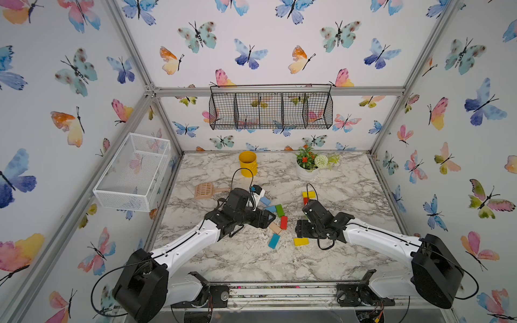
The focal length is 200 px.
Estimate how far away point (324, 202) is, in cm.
101.6
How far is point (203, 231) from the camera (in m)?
0.544
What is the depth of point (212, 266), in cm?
82.6
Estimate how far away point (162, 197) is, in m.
1.089
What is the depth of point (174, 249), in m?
0.470
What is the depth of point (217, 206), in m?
0.662
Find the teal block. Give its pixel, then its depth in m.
(273, 241), 0.890 m
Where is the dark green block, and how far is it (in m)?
(280, 213), 0.976 m
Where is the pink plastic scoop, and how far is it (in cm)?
(203, 190), 103.7 cm
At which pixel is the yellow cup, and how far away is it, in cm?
(248, 161), 105.7 cm
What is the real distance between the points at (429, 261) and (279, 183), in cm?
73.0
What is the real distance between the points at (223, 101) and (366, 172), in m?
0.854
